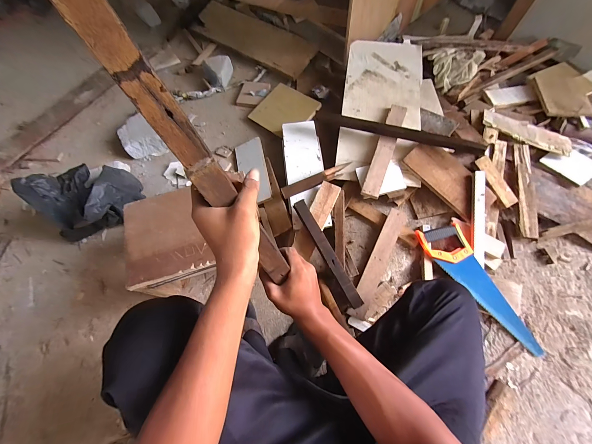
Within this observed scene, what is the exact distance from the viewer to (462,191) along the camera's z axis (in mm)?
776

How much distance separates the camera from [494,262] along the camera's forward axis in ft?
2.492

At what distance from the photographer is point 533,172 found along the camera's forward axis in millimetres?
810

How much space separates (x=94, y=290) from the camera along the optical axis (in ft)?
2.597

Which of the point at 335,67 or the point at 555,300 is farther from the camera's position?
the point at 335,67

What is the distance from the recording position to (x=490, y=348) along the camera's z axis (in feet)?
2.283

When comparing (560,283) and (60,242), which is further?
(60,242)

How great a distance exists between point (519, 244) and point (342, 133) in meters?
0.650

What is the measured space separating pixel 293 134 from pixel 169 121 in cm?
68.6

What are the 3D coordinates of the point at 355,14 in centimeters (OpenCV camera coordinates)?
(21.2, -73.6, 90.4)

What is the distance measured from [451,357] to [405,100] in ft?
2.569

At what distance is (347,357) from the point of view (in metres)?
0.370

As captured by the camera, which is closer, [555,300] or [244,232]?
[244,232]

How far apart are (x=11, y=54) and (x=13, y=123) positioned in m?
0.644

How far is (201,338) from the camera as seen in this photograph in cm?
26.0

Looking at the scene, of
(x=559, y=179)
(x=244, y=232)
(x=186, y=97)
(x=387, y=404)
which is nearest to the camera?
(x=244, y=232)

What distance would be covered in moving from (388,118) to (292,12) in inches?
30.66

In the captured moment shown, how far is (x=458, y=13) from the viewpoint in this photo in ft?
3.808

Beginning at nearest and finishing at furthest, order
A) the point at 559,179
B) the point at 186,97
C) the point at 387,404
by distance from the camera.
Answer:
the point at 387,404 < the point at 559,179 < the point at 186,97

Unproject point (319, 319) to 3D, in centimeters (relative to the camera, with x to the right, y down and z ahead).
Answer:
(3.8, 15.4, 40.4)

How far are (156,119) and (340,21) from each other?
119.4 centimetres

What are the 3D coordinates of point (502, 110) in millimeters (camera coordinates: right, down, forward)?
(747, -405, 921)

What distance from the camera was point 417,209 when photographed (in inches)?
32.12
